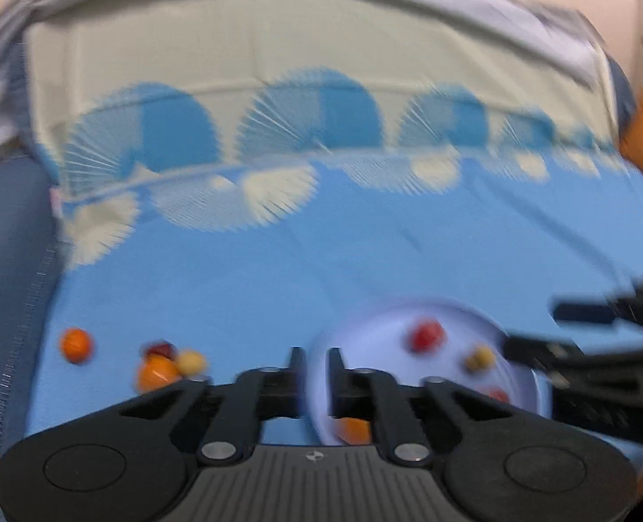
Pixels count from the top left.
Figure out whether the point at (86,196) or the point at (275,340) is nearer the camera.

the point at (275,340)

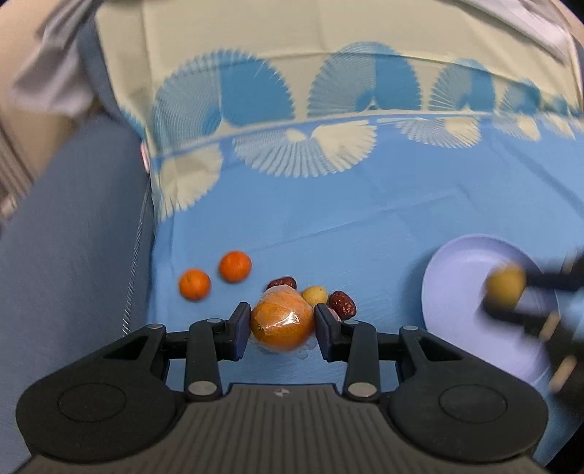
Figure out whether the point at (145,339) or the point at (480,155) is nearer the camera.

the point at (145,339)

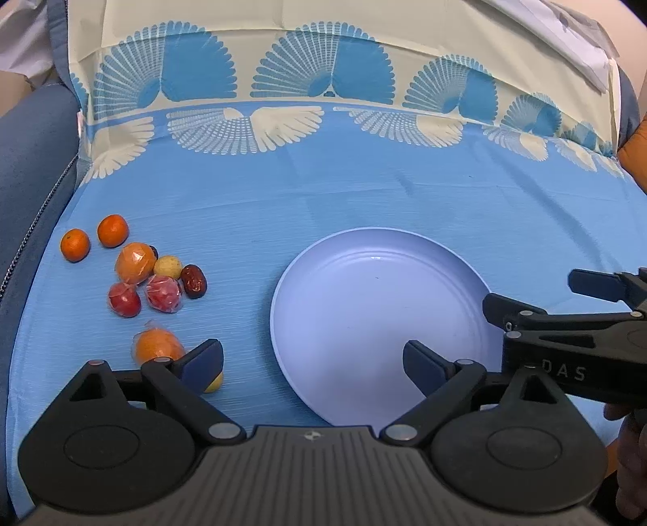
Figure out whether the point at (225,152) or the point at (187,196) is nearer the camera.

the point at (187,196)

